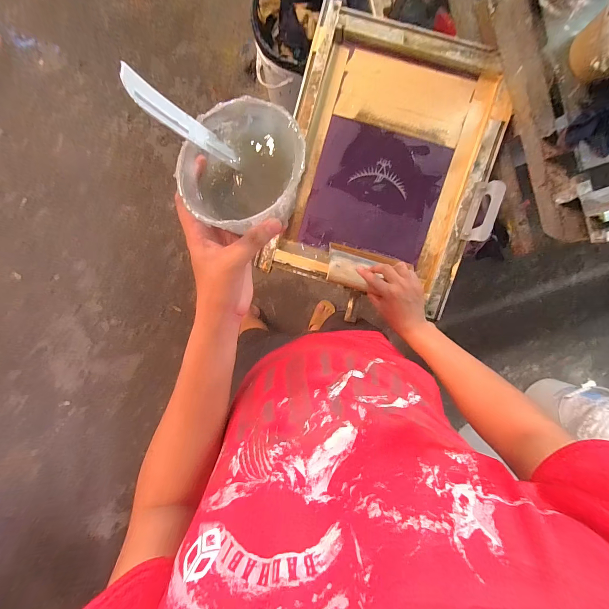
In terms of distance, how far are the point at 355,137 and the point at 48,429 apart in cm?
164.3

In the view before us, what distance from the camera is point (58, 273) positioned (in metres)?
1.254

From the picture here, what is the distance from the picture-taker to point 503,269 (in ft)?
4.376

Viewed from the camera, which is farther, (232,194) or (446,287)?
(446,287)

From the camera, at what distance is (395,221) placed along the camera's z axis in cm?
65.3

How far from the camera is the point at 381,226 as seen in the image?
25.89 inches

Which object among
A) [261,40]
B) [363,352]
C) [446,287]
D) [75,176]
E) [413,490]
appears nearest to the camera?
[413,490]

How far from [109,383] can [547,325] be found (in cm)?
199.8

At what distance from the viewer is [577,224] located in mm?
537

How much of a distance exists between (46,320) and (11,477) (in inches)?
28.39

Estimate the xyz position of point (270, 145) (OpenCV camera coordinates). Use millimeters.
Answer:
(-33, -157, 293)

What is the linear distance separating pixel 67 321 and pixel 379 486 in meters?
1.518

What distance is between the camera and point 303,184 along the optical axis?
65.1 centimetres

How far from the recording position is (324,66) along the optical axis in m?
0.596

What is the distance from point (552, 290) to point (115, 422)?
6.775 ft

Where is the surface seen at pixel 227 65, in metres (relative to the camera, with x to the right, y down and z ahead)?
(-0.305, -0.951, 1.180)

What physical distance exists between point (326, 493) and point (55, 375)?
150.7cm

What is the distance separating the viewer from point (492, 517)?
17.0 centimetres

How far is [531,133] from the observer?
55.8 cm

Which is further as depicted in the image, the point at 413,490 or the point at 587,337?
the point at 587,337

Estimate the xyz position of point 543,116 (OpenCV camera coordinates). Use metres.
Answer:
(0.430, -0.339, 0.535)

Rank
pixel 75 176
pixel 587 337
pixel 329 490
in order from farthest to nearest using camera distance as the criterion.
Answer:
pixel 587 337 → pixel 75 176 → pixel 329 490

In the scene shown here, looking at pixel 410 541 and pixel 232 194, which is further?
pixel 232 194
